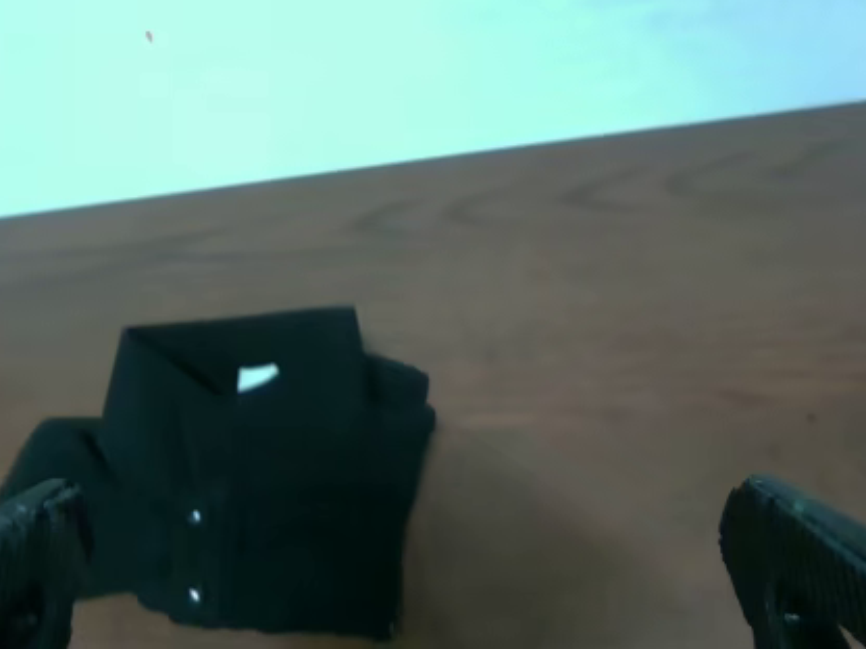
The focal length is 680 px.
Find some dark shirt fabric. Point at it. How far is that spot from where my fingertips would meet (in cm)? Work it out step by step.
Where the fingertips would meet: pixel (402, 514), depth ≈ 9.5 cm
Dark shirt fabric: pixel (248, 485), depth ≈ 36.5 cm
Ahead = object depth − fingertip depth = 36.5 − 9.5 = 27.0 cm
Right of the fingertips ≈ -8.6 cm
Down from the fingertips ≈ 8.0 cm
Straight-line distance = √(ahead² + right² + down²) = √(27.0² + (-8.6)² + 8.0²) = 29.4 cm
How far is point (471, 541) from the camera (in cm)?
38.7
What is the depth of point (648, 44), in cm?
64.8
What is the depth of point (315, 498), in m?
0.37
